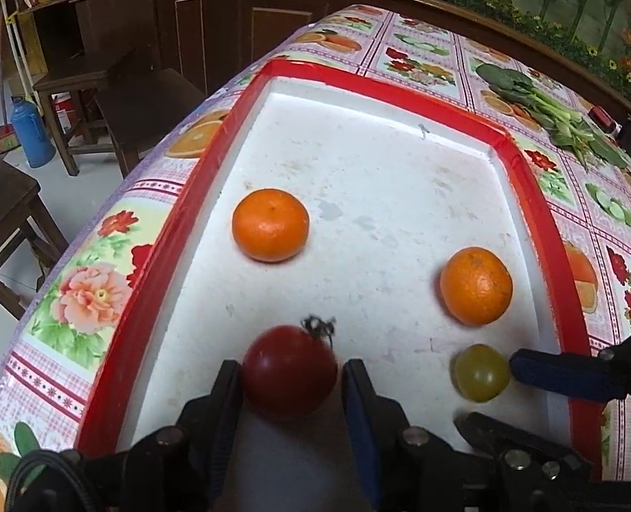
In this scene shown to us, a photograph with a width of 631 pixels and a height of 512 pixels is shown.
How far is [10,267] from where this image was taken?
890 mm

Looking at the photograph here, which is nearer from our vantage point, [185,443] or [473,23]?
[185,443]

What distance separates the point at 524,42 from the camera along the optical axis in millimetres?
899

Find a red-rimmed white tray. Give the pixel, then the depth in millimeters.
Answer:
(545, 230), 188 millimeters

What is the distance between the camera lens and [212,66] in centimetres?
126.5

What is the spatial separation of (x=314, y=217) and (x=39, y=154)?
1.709m

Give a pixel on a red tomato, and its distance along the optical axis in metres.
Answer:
(289, 372), 0.100 metres

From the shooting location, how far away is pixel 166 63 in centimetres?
115.4

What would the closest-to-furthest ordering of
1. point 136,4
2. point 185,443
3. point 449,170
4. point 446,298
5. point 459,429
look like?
point 185,443 < point 459,429 < point 446,298 < point 449,170 < point 136,4

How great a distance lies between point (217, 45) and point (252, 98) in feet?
4.227

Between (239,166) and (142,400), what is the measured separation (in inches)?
5.48

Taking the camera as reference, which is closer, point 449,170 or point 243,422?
point 243,422

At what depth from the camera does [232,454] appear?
0.110 m

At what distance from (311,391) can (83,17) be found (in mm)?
1622

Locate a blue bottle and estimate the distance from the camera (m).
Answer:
[32, 131], 1.111 m

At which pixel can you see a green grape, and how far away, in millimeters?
[481,373], 125 millimeters

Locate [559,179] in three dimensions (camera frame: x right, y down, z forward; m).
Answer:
(0.240, -0.079, 0.275)

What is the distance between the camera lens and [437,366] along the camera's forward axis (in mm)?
143

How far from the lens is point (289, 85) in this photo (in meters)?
0.247

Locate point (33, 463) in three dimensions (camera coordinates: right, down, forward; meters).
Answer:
(-0.070, 0.051, 0.053)

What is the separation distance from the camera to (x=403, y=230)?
189mm
